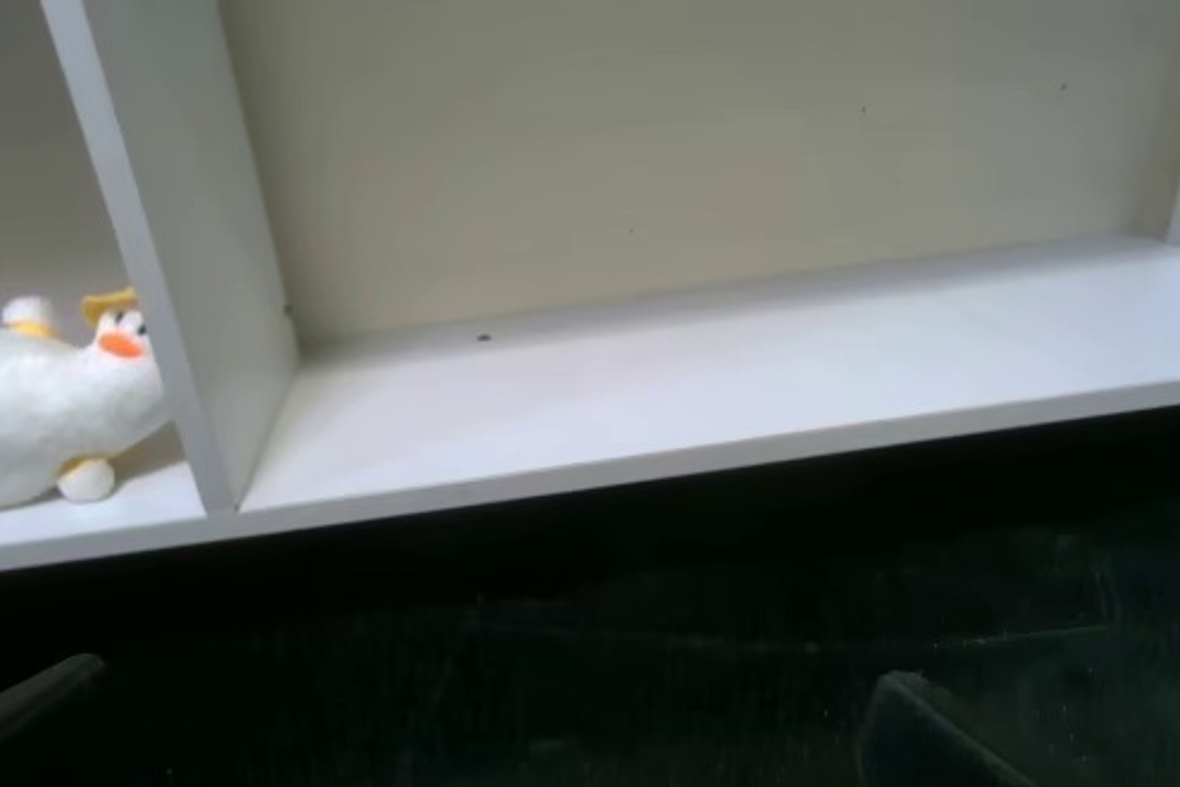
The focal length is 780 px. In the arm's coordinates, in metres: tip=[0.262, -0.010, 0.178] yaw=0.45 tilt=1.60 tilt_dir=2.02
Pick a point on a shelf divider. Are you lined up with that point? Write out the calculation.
Shelf divider: pixel (175, 239)
Going straight down, the gripper lands: below the image
Error right in the image: about -0.120 m
Error up in the image: about 0.216 m
Image right, in the arm's axes = (cos(yaw), sin(yaw)) = (cos(0.45), sin(0.45)) = (0.900, 0.435)
Image up, in the arm's axes = (-sin(yaw), cos(yaw)) = (-0.435, 0.900)
Move = error right * image right + error up * image up = -0.120 * (0.900, 0.435) + 0.216 * (-0.435, 0.900) = (-0.202, 0.142) m
Goal = tip + move = (0.262, -0.010) + (-0.202, 0.142) = (0.060, 0.132) m
Distance to move = sqrt((-0.202)^2 + 0.142^2) = 0.247 m
Lined up (within 0.02 m)? 0.247 >= 0.02, so no
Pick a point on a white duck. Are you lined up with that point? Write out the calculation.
White duck: pixel (32, 413)
Going straight down, the gripper lands: below the image
Error right in the image: about -0.197 m
Error up in the image: about 0.206 m
Image right, in the arm's axes = (cos(yaw), sin(yaw)) = (cos(0.45), sin(0.45)) = (0.900, 0.435)
Image up, in the arm's axes = (-sin(yaw), cos(yaw)) = (-0.435, 0.900)
Move = error right * image right + error up * image up = -0.197 * (0.900, 0.435) + 0.206 * (-0.435, 0.900) = (-0.267, 0.100) m
Goal = tip + move = (0.262, -0.010) + (-0.267, 0.100) = (-0.005, 0.090) m
Distance to move = sqrt((-0.267)^2 + 0.100^2) = 0.285 m
Lined up (within 0.02 m)? 0.285 >= 0.02, so no
